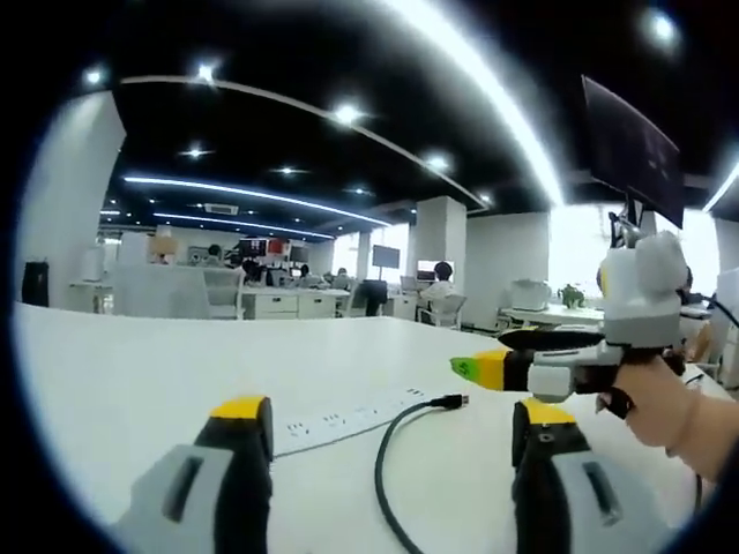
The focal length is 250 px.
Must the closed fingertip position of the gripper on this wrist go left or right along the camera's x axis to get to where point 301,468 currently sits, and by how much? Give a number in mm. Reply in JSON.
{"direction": "left", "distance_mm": 69}

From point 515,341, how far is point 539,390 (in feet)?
0.34

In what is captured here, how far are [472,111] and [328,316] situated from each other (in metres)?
2.93

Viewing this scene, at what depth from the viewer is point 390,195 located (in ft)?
17.24

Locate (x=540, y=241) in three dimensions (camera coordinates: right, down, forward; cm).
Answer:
(325.7, -92.8, 438.1)

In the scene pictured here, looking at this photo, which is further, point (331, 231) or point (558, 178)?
point (331, 231)

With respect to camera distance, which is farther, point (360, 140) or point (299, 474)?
point (360, 140)

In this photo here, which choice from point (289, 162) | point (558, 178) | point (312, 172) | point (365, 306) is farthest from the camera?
point (312, 172)

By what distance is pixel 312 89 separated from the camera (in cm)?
199.4

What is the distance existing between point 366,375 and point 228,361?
0.820 feet

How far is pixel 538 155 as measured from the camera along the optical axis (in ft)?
7.83

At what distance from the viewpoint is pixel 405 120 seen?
2.62 metres

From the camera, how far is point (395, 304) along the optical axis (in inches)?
120.76

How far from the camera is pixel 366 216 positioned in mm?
6124

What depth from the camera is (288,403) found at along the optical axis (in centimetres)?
25.9

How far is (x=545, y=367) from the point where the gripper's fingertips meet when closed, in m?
0.11

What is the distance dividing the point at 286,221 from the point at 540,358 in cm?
692.4

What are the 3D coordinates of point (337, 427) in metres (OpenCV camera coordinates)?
(-0.052, 0.150, 0.223)

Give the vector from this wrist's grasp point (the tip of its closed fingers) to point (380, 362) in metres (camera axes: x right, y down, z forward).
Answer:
(-0.011, 0.100, 0.336)

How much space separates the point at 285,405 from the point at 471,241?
6.03 metres

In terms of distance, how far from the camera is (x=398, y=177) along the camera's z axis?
14.316 feet

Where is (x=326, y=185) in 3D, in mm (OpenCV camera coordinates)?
(-1287, -2113, 4727)

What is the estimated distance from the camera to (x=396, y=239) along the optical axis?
6792 millimetres

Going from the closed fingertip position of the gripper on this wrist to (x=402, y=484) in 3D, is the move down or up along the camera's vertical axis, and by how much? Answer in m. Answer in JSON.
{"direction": "down", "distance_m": 0.108}

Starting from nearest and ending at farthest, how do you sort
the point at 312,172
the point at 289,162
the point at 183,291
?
the point at 183,291
the point at 289,162
the point at 312,172

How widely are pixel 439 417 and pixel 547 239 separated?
5.31m

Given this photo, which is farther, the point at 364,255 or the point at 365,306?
the point at 364,255
